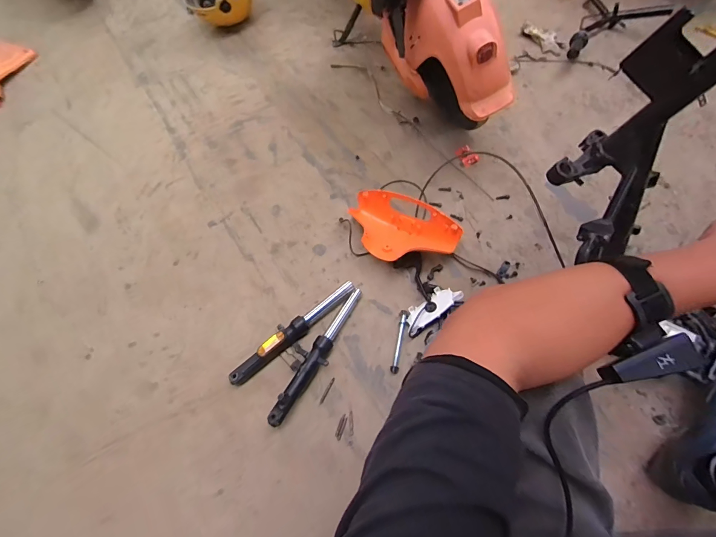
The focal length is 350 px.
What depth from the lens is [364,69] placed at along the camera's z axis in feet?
4.174

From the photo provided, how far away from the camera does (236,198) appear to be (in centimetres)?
106.0

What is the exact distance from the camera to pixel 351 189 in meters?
1.054

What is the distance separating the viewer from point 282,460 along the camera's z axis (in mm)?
741

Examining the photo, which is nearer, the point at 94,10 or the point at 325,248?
the point at 325,248

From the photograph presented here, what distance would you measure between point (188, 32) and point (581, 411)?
5.851 ft

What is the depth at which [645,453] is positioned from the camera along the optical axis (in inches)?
28.07

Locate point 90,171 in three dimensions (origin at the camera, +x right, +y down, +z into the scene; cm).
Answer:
(-87.4, -31.7, 115.5)

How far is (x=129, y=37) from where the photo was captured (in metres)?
1.465

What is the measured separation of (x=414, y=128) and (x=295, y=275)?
625 millimetres

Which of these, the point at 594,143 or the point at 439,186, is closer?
the point at 594,143

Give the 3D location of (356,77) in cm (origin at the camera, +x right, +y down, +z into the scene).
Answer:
(-0.5, -68.4, 126.3)

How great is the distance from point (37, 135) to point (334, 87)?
105.4cm

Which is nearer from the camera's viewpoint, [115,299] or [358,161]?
[115,299]

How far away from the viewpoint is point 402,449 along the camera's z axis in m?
0.233

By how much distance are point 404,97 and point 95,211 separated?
41.10 inches

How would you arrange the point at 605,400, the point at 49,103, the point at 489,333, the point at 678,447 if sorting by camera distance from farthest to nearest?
the point at 49,103
the point at 605,400
the point at 678,447
the point at 489,333

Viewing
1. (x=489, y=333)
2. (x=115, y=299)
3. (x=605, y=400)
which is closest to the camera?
(x=489, y=333)

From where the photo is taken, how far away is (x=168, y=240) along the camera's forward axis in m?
1.011

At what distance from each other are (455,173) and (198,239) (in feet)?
2.538

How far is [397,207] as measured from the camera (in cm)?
98.9

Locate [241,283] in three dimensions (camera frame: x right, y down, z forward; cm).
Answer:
(-30.7, 3.9, 93.3)

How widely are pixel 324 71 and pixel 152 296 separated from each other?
0.962 meters
